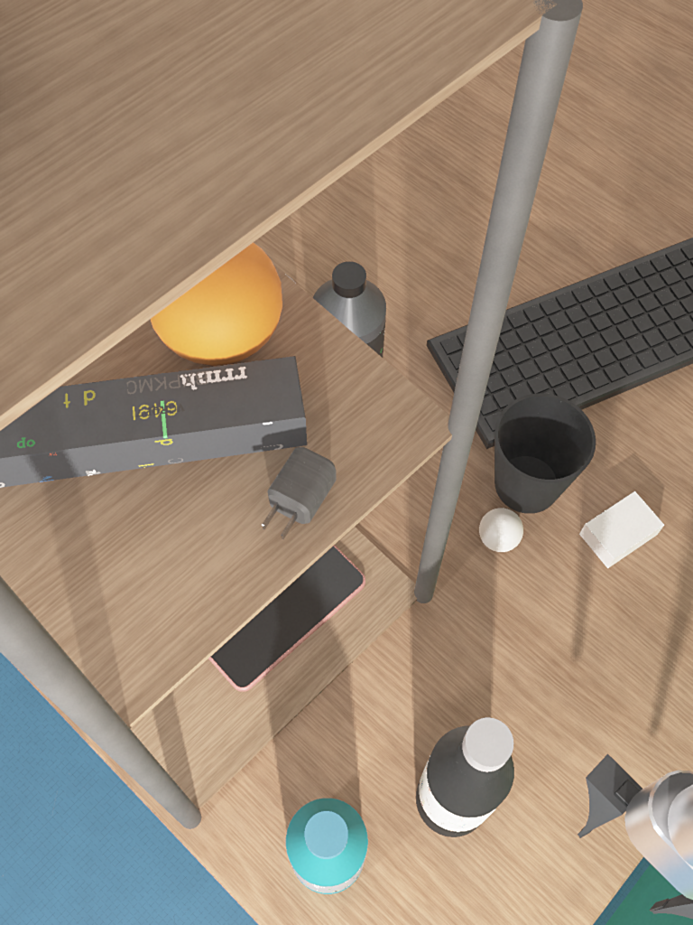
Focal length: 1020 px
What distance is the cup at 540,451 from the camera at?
The depth of the cup at 540,451 is 96.7cm.

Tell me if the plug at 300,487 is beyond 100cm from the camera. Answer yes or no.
no

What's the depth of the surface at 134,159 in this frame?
The surface at 134,159 lies at roughly 32.5cm from the camera.

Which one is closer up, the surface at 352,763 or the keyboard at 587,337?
Measured from the camera, the closer of the surface at 352,763 and the keyboard at 587,337 is the surface at 352,763.

